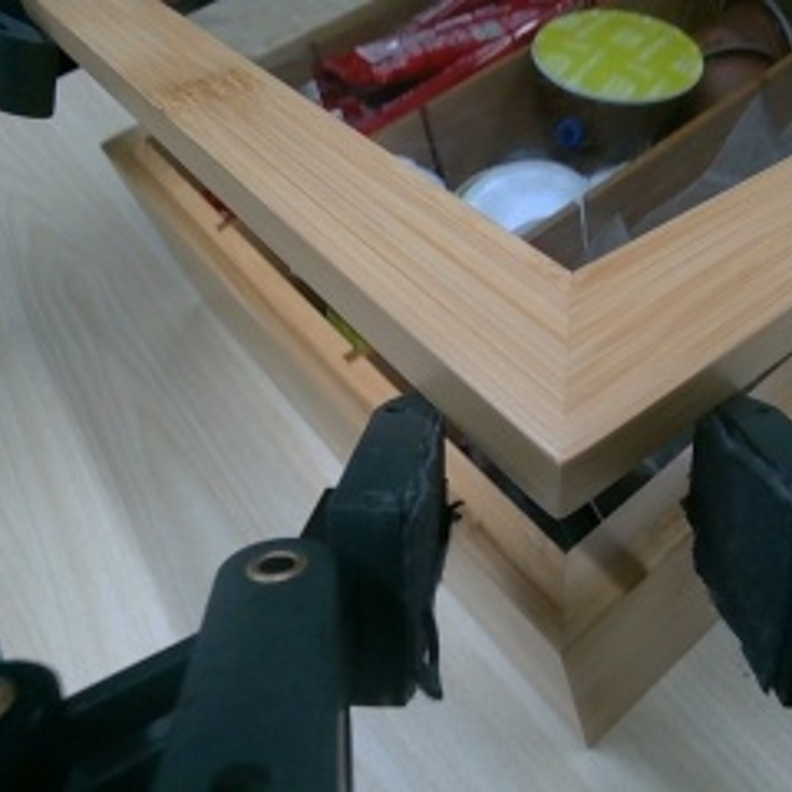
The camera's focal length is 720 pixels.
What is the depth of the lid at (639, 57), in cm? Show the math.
Physical size ≈ 5.2 cm
Edge pixels: (536, 57), (701, 57)
Size in the image = 701 − 536 = 165 px
Distance from the camera = focal length × physical size ÷ size in the image = 720 × 5.2 ÷ 165 = 22.7 cm
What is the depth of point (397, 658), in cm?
7.3
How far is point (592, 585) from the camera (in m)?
0.120
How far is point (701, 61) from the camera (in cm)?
22.2
